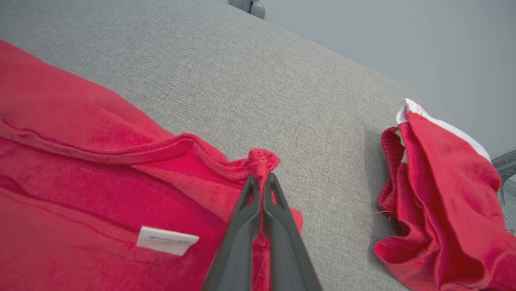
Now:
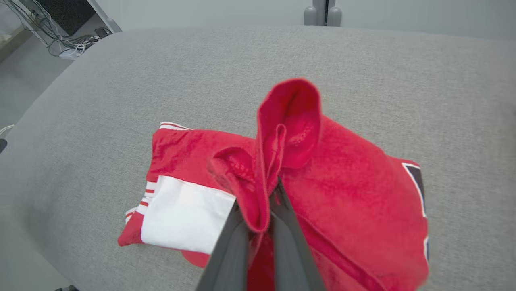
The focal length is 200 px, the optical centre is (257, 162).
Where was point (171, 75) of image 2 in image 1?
out of view
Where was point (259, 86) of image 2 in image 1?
[113, 32]
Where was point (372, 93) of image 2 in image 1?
[244, 79]
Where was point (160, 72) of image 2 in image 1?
out of view
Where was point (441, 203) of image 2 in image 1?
hidden
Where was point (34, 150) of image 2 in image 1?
out of view
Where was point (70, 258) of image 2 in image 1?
out of view
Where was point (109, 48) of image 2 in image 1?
out of view
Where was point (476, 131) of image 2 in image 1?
[328, 140]
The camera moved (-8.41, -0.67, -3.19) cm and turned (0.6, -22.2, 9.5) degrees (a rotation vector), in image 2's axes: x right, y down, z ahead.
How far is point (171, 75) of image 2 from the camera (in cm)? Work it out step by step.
Match in image 1: out of view, so can't triangulate
Estimated depth ≈ 34.2 cm
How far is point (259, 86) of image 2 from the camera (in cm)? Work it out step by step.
Match in image 1: (113, 32)
Lens distortion: small
With the camera's turn undone = (113, 32) rotated by (-0.6, 22.2, -9.5) degrees = (194, 73)
Parallax in x = 194 - 259 = -65 px
Pixels from centre = 194 - 257 = -63 px
Depth = (focal length × move right - pixels from centre × move ahead) / parallax = (200 × (-8.41) - (-63) × (-3.19)) / (-65) = (-1682 - 200.97) / (-65) = -1882.97 / (-65) = 29.0 cm
